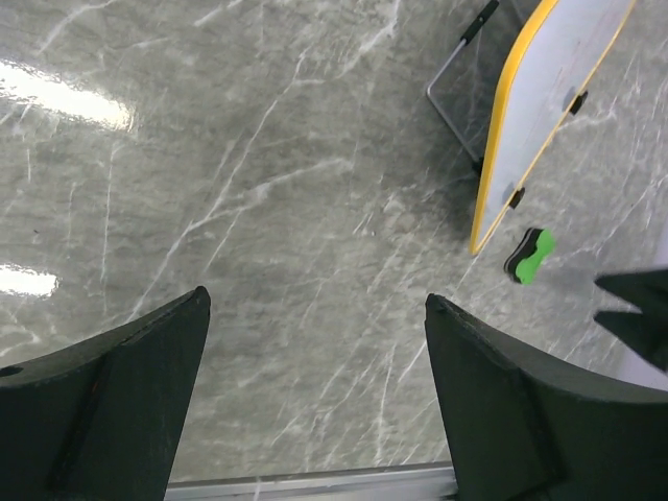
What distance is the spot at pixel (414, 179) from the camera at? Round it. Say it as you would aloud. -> Forty-two centimetres
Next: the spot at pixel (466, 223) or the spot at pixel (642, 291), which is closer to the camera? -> The spot at pixel (642, 291)
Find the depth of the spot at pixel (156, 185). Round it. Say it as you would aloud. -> Thirty centimetres
